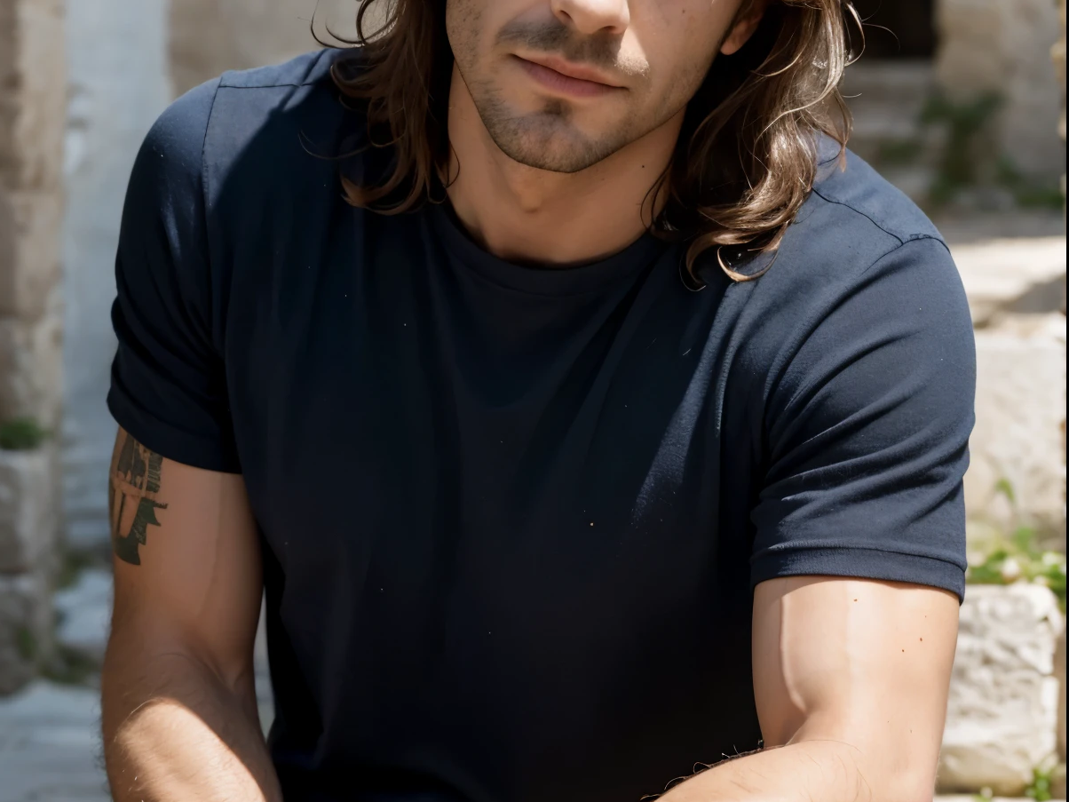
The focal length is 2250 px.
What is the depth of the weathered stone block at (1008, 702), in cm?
333.8
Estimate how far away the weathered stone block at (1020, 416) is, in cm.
355.9
